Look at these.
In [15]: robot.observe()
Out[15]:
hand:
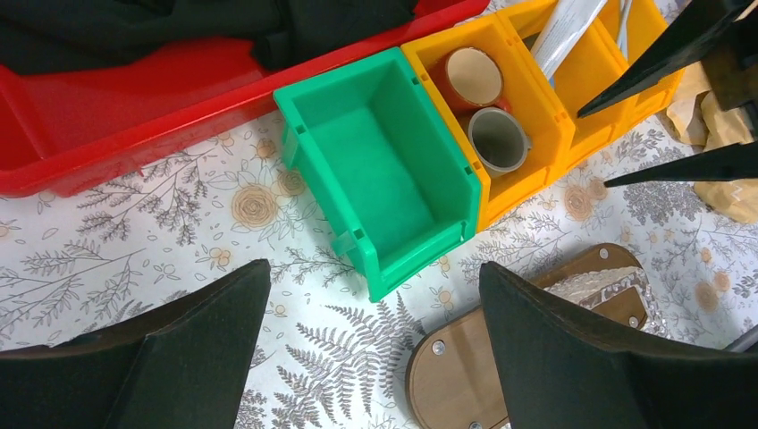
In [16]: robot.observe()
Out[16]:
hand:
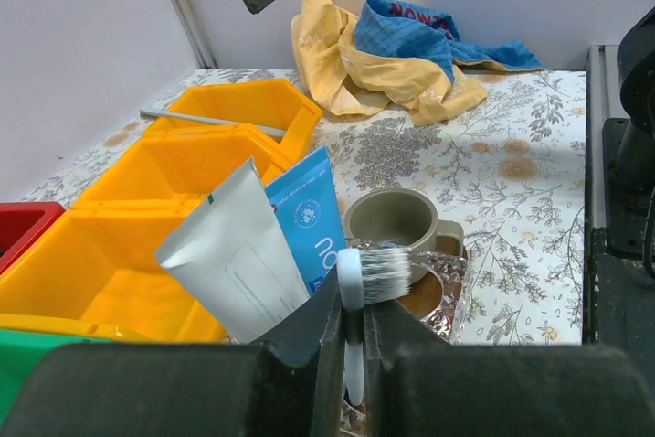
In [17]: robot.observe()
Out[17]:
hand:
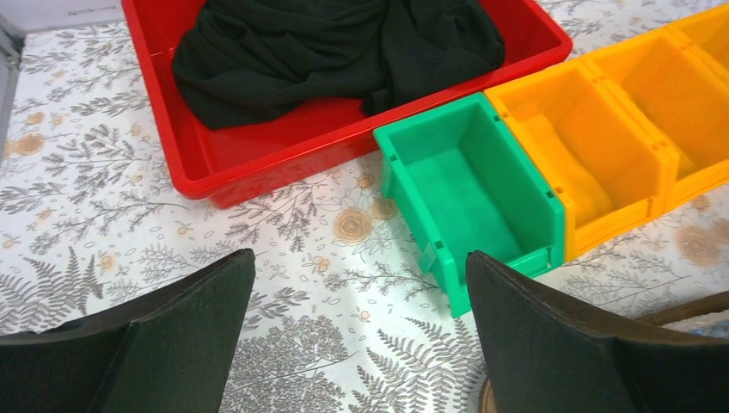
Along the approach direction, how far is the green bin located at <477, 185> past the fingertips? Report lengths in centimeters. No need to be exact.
The remaining forward travel before the fingers are even with the green bin located at <477, 185> is 20 centimetres.
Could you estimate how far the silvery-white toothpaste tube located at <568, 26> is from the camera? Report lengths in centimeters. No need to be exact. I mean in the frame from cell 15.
The depth of the silvery-white toothpaste tube located at <568, 26> is 41 centimetres.
